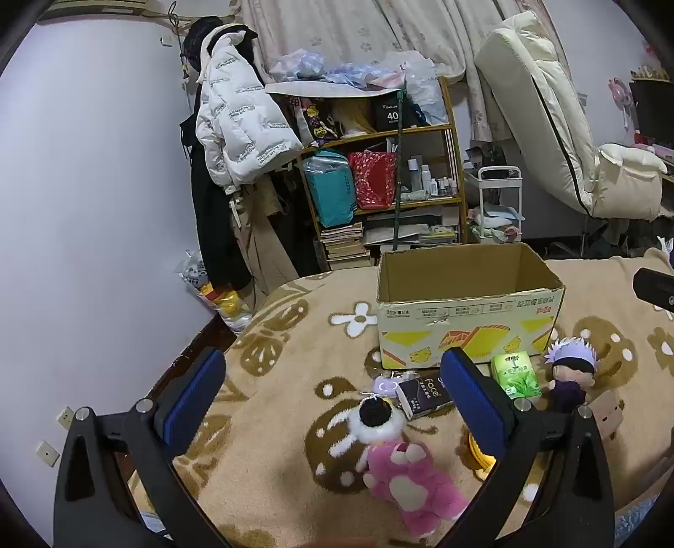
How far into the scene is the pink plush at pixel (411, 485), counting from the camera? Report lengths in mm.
166 mm
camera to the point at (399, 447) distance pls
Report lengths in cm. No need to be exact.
20 cm
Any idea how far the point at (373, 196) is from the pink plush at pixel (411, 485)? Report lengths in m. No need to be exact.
1.05 m
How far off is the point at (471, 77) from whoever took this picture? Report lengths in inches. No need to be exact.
32 in
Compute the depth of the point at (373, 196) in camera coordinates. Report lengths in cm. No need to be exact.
107 cm
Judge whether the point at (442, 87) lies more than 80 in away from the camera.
no
